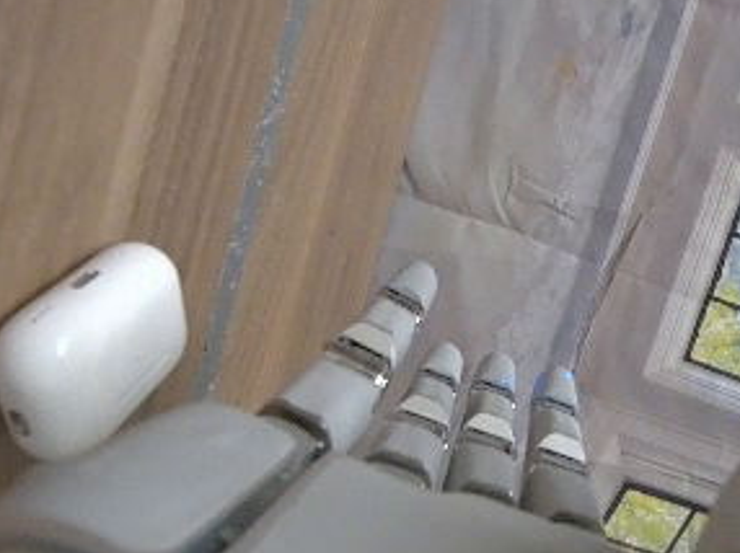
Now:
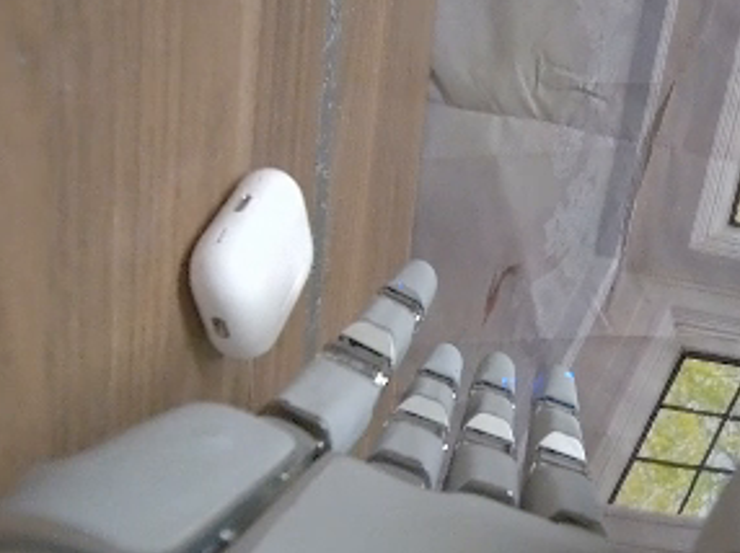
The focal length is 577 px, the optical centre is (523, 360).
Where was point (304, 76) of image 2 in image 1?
[223, 149]
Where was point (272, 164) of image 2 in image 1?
[154, 237]
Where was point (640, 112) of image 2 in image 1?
[606, 237]
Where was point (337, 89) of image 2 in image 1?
[272, 167]
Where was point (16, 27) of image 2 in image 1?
out of view
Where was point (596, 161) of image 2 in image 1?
[558, 277]
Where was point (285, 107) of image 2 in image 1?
[191, 178]
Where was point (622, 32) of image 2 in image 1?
[597, 159]
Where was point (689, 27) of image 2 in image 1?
[662, 165]
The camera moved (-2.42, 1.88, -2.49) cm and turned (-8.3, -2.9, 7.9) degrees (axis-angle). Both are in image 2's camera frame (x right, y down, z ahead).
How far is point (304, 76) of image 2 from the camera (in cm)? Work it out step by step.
Match in image 1: (223, 149)
Lens distortion: small, but non-square pixels can throw off triangulation
Estimated depth ≈ 24.0 cm
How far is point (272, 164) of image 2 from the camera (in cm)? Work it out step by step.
Match in image 1: (154, 237)
Lens distortion: small, but non-square pixels can throw off triangulation
Estimated depth ≈ 22.2 cm
